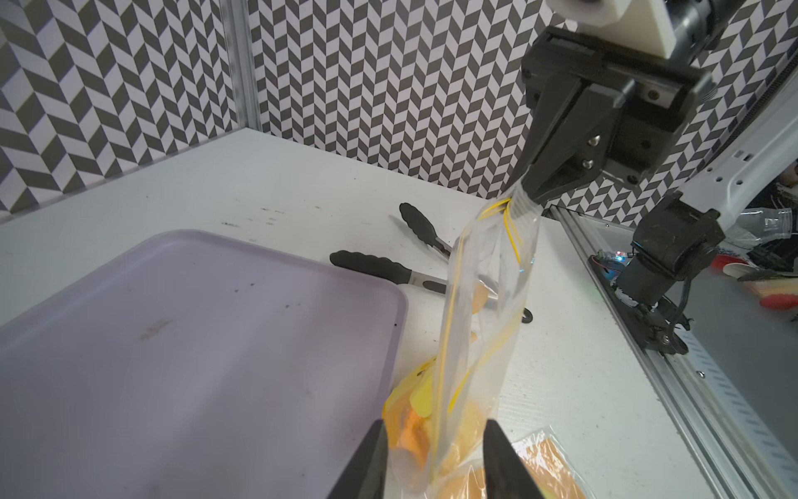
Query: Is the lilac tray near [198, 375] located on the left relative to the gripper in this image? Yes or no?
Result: Yes.
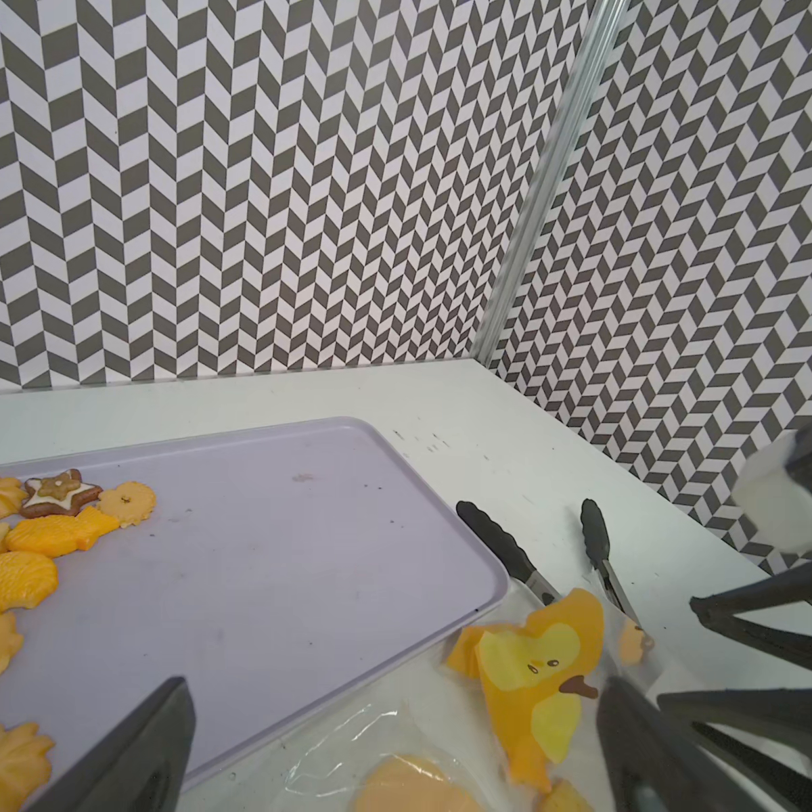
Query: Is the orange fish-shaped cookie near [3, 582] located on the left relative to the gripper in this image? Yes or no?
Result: Yes.
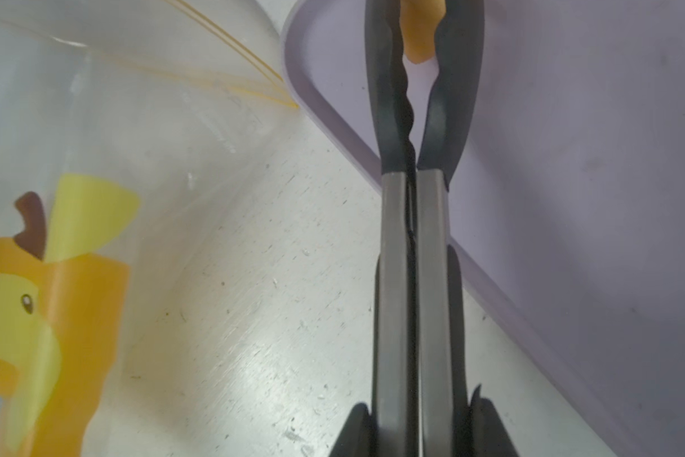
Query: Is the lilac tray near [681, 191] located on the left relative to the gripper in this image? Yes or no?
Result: No.
